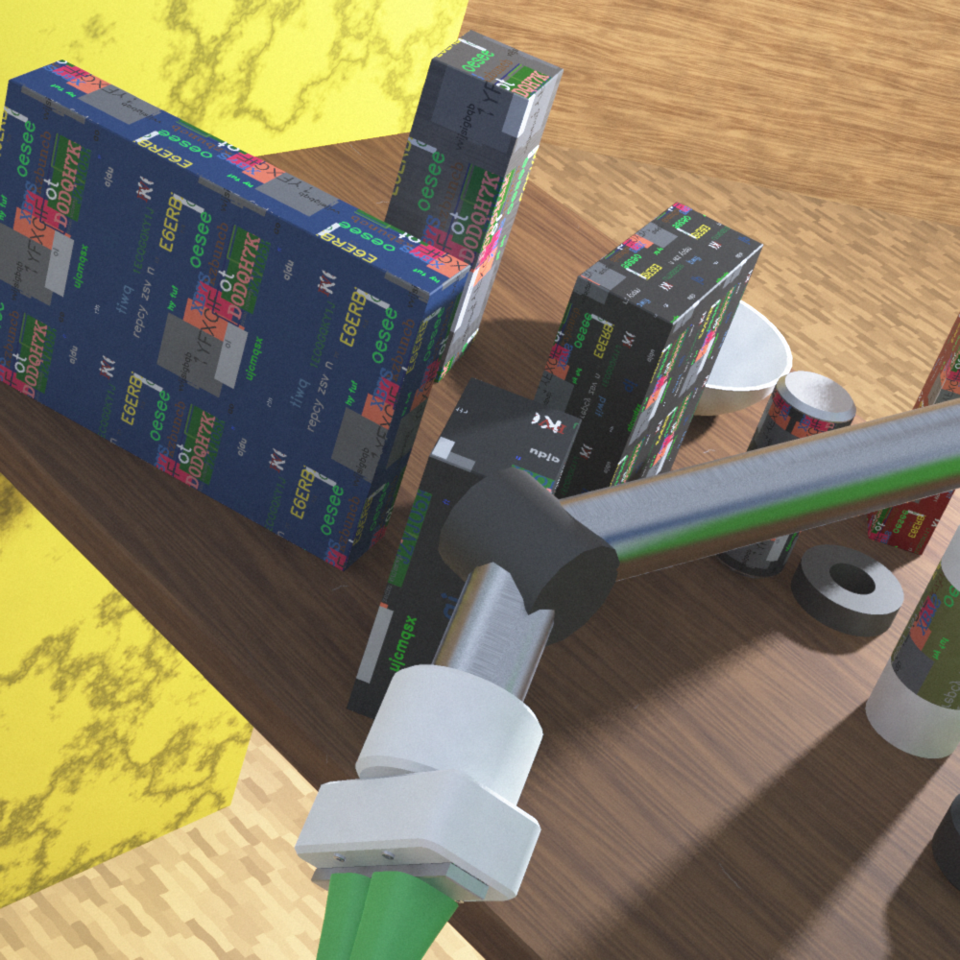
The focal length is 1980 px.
farther target (the spot at pixel (757, 741), the spot at pixel (526, 388)): The spot at pixel (526, 388)
3D distance between the spot at pixel (757, 741) and the box at (214, 311): 40 centimetres
the box at (214, 311) z-depth: 114 centimetres
